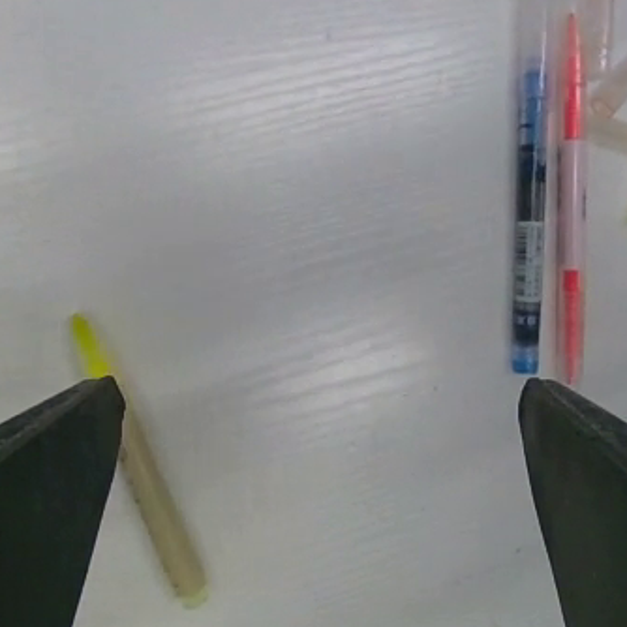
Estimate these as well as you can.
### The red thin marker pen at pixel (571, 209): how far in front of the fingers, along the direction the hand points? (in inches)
Something like 5 inches.

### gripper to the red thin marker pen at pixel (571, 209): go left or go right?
The answer is right.

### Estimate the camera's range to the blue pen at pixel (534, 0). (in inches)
The blue pen at pixel (534, 0) sits about 10 inches away.

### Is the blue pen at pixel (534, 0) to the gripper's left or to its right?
Right, that's it.

